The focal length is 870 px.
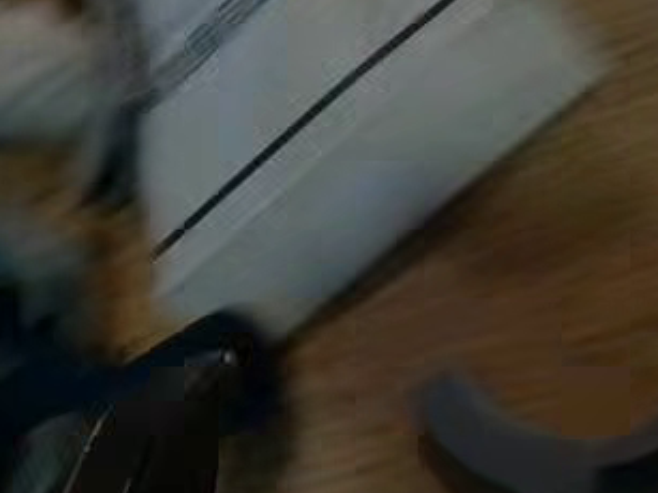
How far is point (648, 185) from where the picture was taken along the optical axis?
135mm

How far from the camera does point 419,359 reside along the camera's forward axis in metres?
0.143

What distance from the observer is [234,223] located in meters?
0.155

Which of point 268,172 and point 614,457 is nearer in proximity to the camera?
point 614,457

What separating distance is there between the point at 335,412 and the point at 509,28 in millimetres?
71

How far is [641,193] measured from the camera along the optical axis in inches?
5.30

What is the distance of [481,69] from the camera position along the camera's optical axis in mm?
146

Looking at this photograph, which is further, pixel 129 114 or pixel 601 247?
pixel 129 114

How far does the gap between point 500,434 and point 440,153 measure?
4.9cm

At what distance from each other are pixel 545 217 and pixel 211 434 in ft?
0.225

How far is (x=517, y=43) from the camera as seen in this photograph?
145mm

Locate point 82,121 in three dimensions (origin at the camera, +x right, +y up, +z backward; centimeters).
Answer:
(-5.0, 2.6, -18.6)

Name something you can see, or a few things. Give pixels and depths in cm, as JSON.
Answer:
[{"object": "folded white leaflet", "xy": [316, 69], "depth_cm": 15.4}]

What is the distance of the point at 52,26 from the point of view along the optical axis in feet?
0.627

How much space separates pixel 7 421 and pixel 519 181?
0.326 feet

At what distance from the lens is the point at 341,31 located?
0.153m

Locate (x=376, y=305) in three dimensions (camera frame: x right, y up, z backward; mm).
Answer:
(8, -10, -150)

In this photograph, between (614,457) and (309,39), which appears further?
(309,39)
